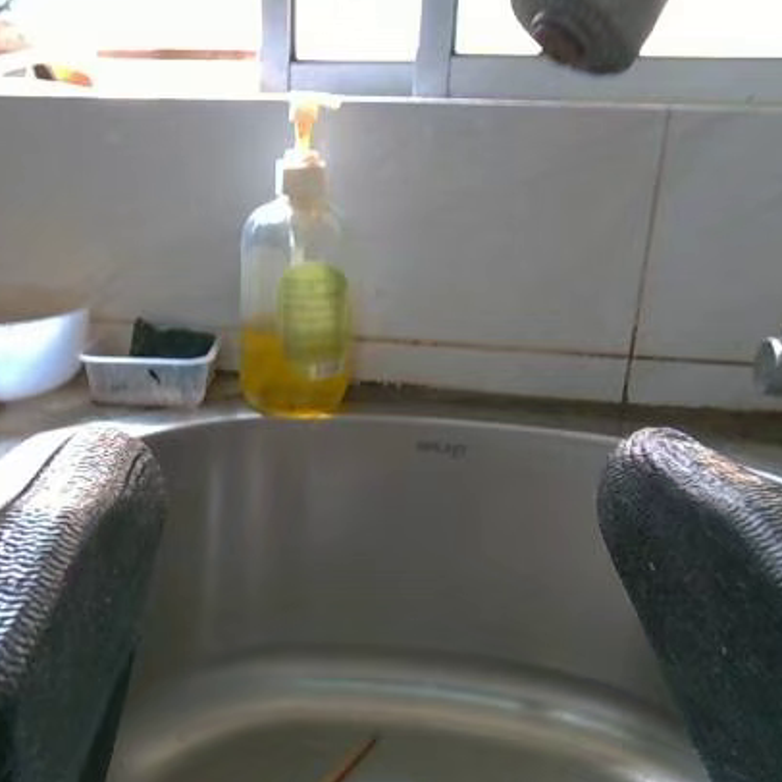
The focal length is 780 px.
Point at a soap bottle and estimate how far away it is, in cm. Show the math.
Pixel: (295, 286)
Edges: (296, 101), (296, 417)
Apparent span = 417 - 101 = 316 px
True span ≈ 19.2 cm
Distance from the camera = focal length × true span / apparent span = 780 × 19.2 / 316 = 47.4 cm
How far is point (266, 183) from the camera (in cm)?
52.2
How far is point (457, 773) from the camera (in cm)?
47.2
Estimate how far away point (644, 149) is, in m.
0.482
